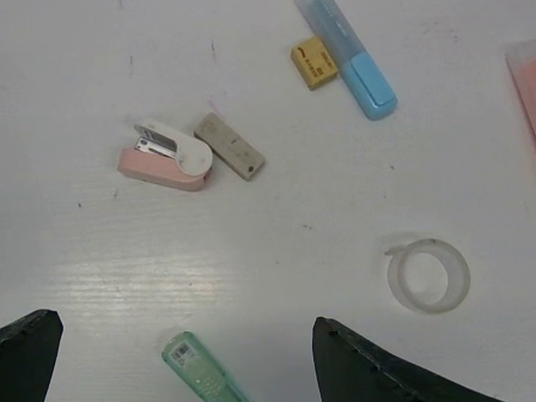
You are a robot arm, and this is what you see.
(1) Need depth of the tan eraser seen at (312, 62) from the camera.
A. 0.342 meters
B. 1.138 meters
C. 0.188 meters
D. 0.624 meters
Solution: A.
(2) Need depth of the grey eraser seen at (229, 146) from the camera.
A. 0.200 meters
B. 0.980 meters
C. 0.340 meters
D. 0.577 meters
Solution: C.
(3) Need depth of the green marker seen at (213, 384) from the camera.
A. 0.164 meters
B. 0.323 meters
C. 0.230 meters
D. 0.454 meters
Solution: B.
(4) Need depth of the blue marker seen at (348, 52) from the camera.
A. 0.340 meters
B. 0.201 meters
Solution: A.
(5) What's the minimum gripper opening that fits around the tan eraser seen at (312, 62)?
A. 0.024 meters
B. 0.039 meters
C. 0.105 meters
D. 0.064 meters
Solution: A.
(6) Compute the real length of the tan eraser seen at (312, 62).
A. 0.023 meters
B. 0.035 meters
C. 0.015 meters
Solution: B.
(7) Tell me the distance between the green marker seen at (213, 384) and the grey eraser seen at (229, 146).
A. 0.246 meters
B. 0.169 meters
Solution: B.
